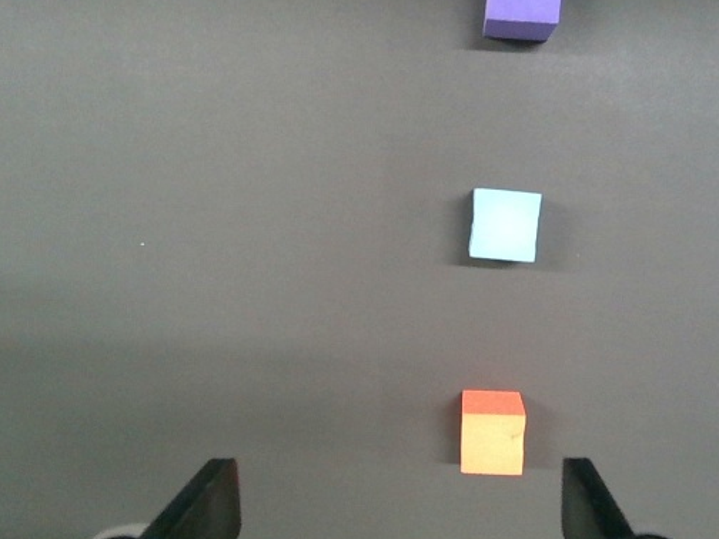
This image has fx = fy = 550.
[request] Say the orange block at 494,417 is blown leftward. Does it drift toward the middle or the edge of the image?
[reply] the middle
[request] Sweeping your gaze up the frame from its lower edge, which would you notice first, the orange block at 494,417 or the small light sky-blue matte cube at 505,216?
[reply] the orange block
